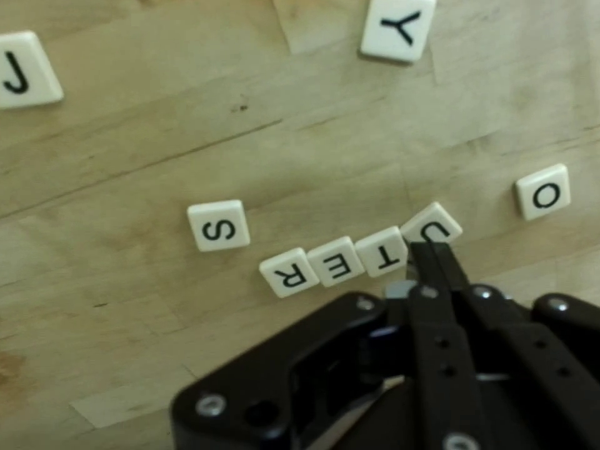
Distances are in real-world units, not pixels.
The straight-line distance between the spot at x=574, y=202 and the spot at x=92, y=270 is 19.0 cm.
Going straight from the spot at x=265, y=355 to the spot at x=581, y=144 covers 14.0 cm.
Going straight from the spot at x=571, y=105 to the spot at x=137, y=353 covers 20.0 cm.
